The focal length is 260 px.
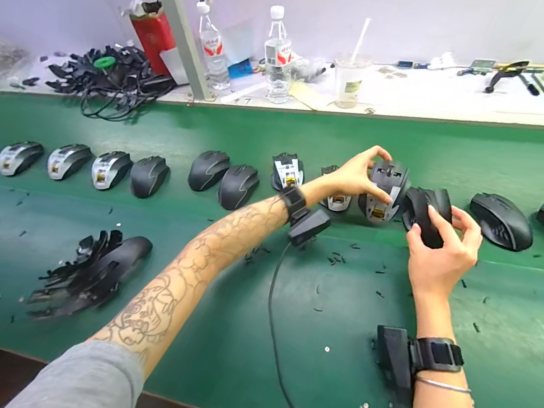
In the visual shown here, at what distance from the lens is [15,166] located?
26.52 inches

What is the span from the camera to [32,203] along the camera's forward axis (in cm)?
60.5

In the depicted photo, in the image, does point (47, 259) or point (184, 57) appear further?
point (184, 57)

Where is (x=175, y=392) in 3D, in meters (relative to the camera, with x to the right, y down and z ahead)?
(-0.147, 0.287, 0.392)

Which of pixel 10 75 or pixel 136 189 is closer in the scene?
pixel 136 189

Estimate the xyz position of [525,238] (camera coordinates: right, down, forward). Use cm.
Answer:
(43.5, 5.9, 44.2)

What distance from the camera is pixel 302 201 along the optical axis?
16.54 inches

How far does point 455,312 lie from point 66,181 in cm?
87.6

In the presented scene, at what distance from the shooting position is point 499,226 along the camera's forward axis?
0.47 metres

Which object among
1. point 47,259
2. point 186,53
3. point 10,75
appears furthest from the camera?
point 10,75

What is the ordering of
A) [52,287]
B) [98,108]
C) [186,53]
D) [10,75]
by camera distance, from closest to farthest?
[52,287]
[186,53]
[98,108]
[10,75]

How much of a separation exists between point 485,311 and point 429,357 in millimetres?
161

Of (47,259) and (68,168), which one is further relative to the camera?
(68,168)

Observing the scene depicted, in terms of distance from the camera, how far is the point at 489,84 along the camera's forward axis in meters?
0.74

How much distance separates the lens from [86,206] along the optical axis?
58.0 cm

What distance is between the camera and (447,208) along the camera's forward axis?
1.282 feet

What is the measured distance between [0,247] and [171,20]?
0.63 m

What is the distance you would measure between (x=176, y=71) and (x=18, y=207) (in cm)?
55.0

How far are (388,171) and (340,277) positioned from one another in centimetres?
20.4

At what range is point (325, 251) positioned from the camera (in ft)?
1.54

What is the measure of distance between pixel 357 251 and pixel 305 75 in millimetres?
604

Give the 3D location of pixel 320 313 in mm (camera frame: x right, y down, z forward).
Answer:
(76, 174, 408)

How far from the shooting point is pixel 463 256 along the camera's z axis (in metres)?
0.34
